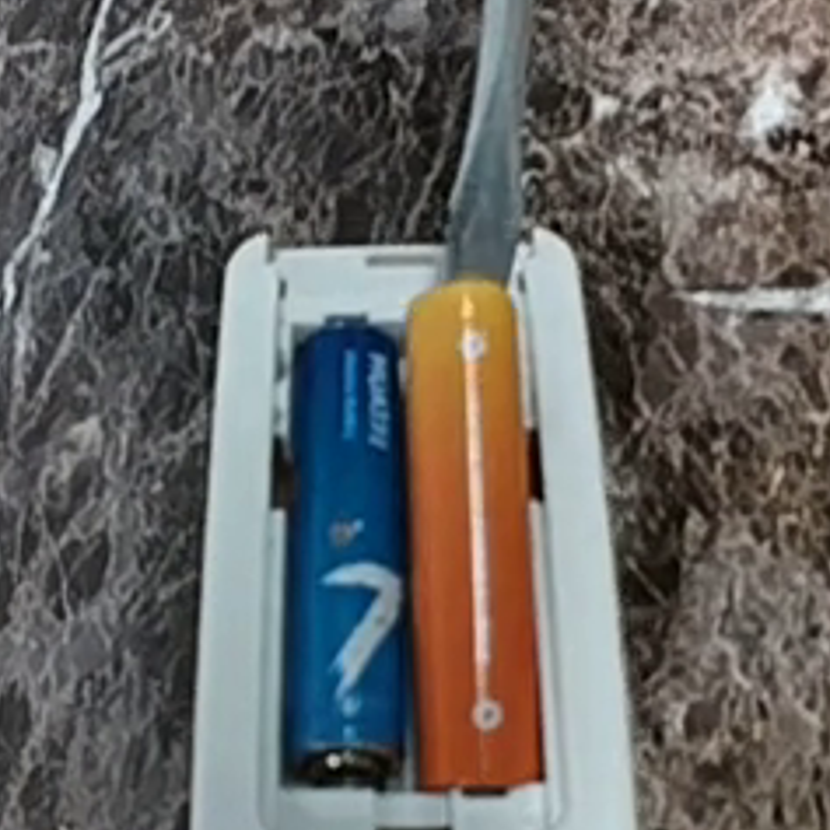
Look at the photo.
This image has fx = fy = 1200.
* **the orange battery near (478, 698) depth estimate:** 97mm
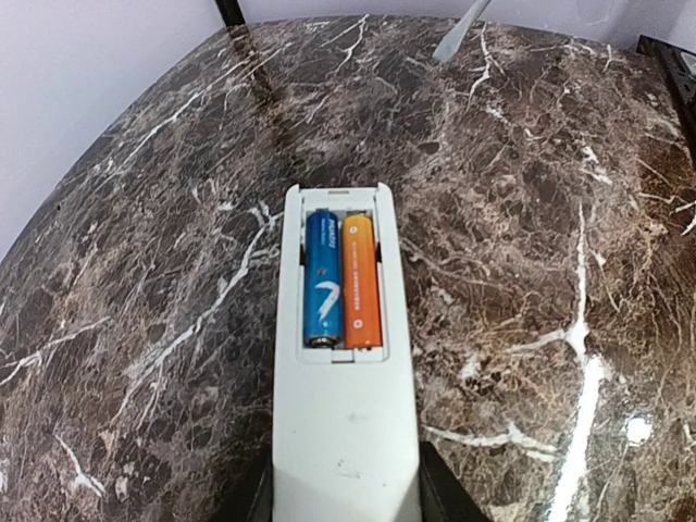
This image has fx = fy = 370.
* **the blue battery near (322, 293) depth estimate:** 103mm
